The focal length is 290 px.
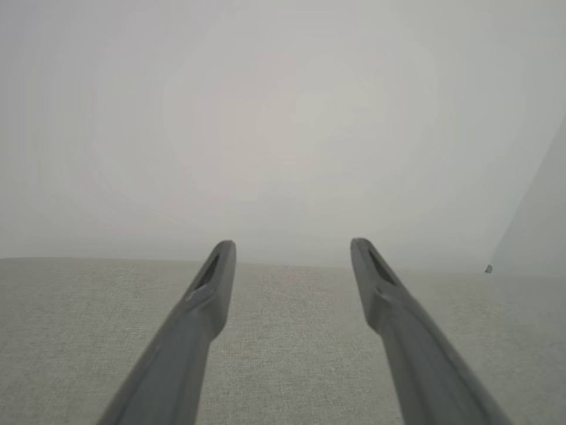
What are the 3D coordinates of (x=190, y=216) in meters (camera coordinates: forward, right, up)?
(0.524, -0.163, -0.007)

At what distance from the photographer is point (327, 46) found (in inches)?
17.38

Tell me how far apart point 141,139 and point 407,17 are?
1.498 ft

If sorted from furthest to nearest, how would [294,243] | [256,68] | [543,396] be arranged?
[294,243] > [256,68] > [543,396]

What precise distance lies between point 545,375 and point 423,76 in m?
0.459

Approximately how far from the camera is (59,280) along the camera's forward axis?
1.114 feet

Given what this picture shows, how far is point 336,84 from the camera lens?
1.541 ft

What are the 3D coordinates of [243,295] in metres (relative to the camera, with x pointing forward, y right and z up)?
(0.345, -0.046, -0.096)

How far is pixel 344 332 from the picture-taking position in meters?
0.302

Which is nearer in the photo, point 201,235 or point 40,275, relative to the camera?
point 40,275

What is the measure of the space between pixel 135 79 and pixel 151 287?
0.957ft

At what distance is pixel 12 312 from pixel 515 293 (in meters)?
0.644

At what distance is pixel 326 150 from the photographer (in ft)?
1.701

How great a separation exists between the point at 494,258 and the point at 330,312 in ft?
2.050

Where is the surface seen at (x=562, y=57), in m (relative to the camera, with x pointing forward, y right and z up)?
(0.523, 0.555, 0.307)

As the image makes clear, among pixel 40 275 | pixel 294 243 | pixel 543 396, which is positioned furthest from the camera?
pixel 294 243

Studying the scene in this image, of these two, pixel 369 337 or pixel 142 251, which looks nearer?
pixel 369 337

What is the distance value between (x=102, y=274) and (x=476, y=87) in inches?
26.64

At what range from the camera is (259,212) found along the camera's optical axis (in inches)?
21.42

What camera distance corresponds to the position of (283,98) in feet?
1.523

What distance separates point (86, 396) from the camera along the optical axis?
216 mm

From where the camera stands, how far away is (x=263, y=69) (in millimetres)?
439

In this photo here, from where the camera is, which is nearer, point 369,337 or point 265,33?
point 369,337
